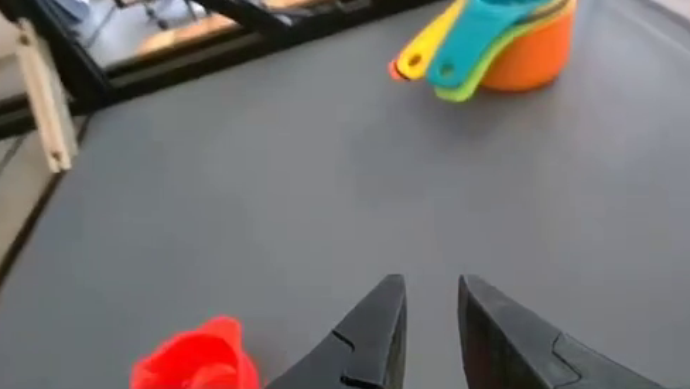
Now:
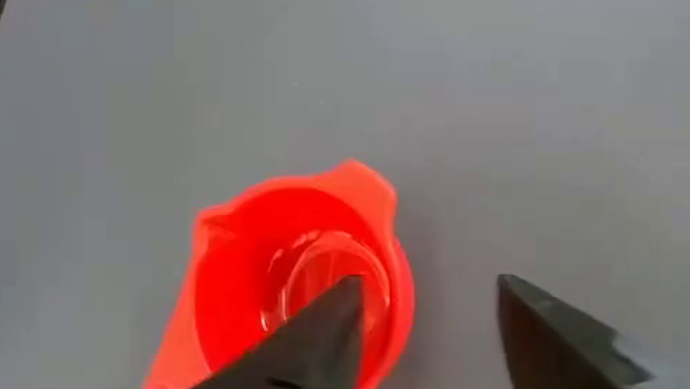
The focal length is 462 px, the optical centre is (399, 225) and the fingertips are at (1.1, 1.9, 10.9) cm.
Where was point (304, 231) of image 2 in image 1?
[196, 368]
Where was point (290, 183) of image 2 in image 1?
[189, 334]
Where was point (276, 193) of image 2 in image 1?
[182, 342]
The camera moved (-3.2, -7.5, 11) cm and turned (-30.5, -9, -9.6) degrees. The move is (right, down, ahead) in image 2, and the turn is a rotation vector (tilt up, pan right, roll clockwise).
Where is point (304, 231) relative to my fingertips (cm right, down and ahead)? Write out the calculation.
Same point in image 1: (196, 368)
Lens distortion: small
Corrected for the turn = (196, 368) rotated by (30.5, 9, 9.6) degrees = (280, 87)
Parallax in y = 87 - 231 = -144 px
Pixels from centre = 87 - 225 = -138 px
Depth = (focal length * move down - pixels from centre * move ahead) / parallax = (462 * (-7.5) - (-138) * 11) / (-144) = (-3465 - (-1518)) / (-144) = -1947 / (-144) = 13.5 cm
Right of the camera = (x - centre x) * depth / focal length = (304 - 399) * 13.5 / 462 = -2.8 cm
Down from the camera = (y - centre y) * depth / focal length = (231 - 225) * 13.5 / 462 = 0.2 cm
Offset = (right, down, depth) - fingertips = (-2.8, 0.2, 13.5) - (1.1, 1.9, 10.9) = (-3.9, -1.7, 2.6) cm
Is that point where the fingertips would close? no
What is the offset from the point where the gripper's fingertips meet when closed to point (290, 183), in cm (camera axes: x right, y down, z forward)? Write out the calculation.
Same point in image 1: (189, 334)
Lens distortion: small
Corrected for the turn = (189, 334) rotated by (30.5, 9, 9.6) degrees = (273, 53)
Parallax in y = 53 - 183 = -130 px
Pixels from centre = 53 - 225 = -172 px
Depth = (focal length * move down - pixels from centre * move ahead) / parallax = (462 * (-7.5) - (-172) * 11) / (-130) = (-3465 - (-1892)) / (-130) = -1573 / (-130) = 12.1 cm
Right of the camera = (x - centre x) * depth / focal length = (290 - 399) * 12.1 / 462 = -2.9 cm
Down from the camera = (y - centre y) * depth / focal length = (183 - 225) * 12.1 / 462 = -1.1 cm
Offset = (right, down, depth) - fingertips = (-2.9, -1.1, 12.1) - (1.1, 1.9, 10.9) = (-4.0, -3.0, 1.2) cm
Is that point where the fingertips would close? no
